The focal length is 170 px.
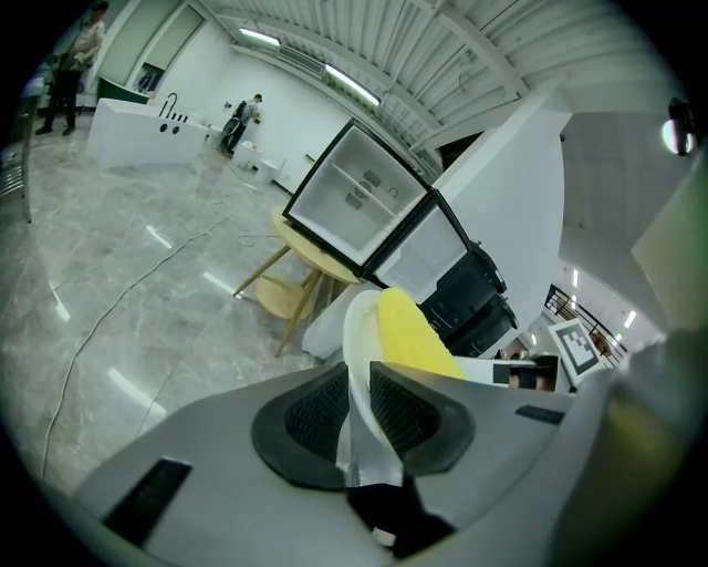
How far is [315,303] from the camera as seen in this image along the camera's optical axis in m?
1.575

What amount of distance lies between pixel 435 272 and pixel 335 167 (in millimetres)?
678

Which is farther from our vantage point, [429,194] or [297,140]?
[297,140]

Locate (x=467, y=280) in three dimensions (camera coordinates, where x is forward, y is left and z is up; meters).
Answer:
(1.075, -0.802, 0.011)

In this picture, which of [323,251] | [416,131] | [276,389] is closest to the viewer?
[276,389]

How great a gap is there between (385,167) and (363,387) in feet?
2.831

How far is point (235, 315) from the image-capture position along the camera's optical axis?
93.1 cm

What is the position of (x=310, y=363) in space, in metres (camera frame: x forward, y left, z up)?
(1.093, 0.319, -0.576)

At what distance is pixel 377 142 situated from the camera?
0.512 metres

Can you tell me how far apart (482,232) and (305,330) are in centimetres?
139.5

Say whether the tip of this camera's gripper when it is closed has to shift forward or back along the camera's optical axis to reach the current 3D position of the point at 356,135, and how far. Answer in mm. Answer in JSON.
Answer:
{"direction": "forward", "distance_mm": 411}

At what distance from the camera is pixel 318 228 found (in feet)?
2.342

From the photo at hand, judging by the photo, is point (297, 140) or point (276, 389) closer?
point (276, 389)

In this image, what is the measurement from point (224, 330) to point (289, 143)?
13.894ft

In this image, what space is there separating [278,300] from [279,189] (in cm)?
368.6

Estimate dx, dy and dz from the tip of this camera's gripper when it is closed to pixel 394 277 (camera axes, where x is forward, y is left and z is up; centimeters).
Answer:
(62.7, -16.5, 7.5)

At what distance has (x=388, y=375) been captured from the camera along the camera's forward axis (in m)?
0.090

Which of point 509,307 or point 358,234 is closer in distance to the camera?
point 358,234

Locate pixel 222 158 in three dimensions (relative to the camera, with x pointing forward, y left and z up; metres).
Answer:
(2.509, 2.812, 2.620)

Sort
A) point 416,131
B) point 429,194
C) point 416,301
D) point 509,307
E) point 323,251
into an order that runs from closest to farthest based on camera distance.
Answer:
point 429,194 → point 323,251 → point 416,301 → point 509,307 → point 416,131

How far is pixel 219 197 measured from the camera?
1.631 meters

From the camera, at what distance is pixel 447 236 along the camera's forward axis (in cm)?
69.9

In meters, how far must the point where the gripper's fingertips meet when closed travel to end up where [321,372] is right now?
0.034

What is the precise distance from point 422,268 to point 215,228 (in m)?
1.782

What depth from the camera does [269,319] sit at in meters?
1.110

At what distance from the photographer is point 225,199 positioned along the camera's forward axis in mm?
1690

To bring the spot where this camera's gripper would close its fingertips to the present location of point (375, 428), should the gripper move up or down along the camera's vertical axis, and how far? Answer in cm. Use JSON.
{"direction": "down", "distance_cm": 4.8}
